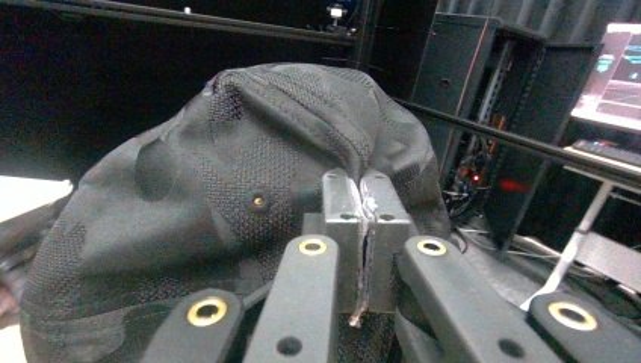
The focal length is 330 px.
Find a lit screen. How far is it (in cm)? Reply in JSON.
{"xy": [620, 68], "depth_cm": 125.5}
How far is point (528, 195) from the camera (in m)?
1.48
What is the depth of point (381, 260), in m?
0.09
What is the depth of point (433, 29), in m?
1.44
